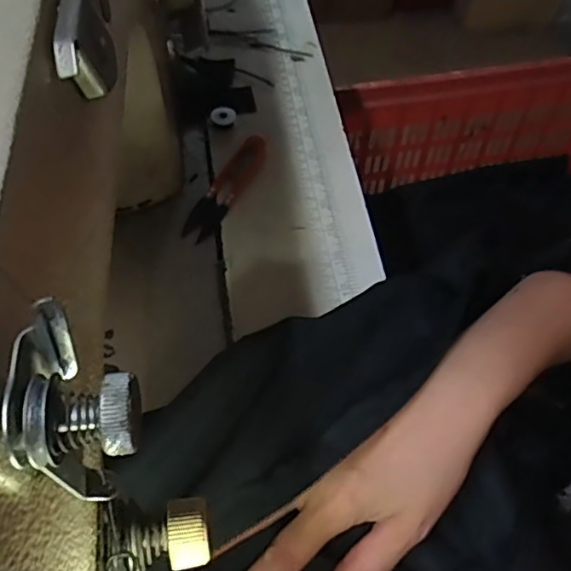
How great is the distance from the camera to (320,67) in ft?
1.677

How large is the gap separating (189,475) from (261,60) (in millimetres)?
375

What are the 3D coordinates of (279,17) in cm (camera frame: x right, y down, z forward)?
(-0.5, -25.0, 54.1)

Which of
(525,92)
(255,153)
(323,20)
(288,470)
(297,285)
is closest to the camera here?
(288,470)

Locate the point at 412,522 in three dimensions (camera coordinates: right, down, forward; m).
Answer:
(0.061, 0.114, 0.278)

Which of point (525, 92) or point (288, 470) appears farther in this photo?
point (525, 92)

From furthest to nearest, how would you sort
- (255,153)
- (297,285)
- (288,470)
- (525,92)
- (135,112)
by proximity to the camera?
(525,92)
(255,153)
(297,285)
(135,112)
(288,470)

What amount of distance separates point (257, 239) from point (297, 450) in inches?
7.02

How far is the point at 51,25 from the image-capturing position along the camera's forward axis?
0.164 meters

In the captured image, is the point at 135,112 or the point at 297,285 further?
the point at 297,285

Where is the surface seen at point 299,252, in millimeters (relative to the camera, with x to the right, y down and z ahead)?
(10, -23, 408)

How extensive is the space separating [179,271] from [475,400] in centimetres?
21.0

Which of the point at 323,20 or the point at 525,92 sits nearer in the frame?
the point at 525,92

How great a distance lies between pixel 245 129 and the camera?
1.523 feet

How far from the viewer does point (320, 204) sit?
43.3 centimetres

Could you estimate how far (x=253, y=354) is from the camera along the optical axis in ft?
0.999

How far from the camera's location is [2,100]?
0.452ft

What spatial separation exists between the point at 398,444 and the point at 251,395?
75 mm

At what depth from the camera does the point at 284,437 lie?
27.6 cm

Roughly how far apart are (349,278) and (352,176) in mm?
94

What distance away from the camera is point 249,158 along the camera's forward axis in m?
0.448

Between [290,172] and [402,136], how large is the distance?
1.692 ft

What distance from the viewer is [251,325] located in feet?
1.231
